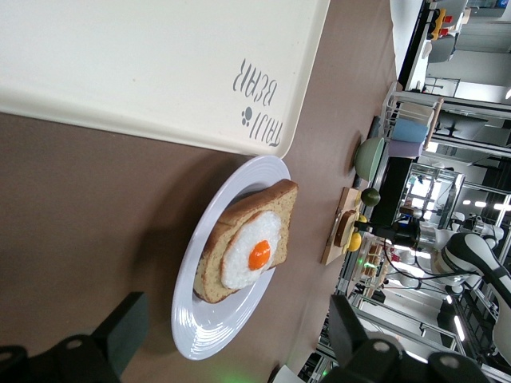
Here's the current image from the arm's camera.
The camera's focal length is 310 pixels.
Do we move right or left to line up with the tray located at (204, 73)?

Left.

Do you know how far the fingertips are from the plate located at (204, 326)?

About 6.5in.

Could you estimate how far the fried egg is from the camera?

About 12.4in.

In the direction the gripper is pointing, how far off is the tray located at (204, 73)?

About 3.4in.

In the gripper's camera frame: up or down to point at the tray located at (204, 73)?

Up.

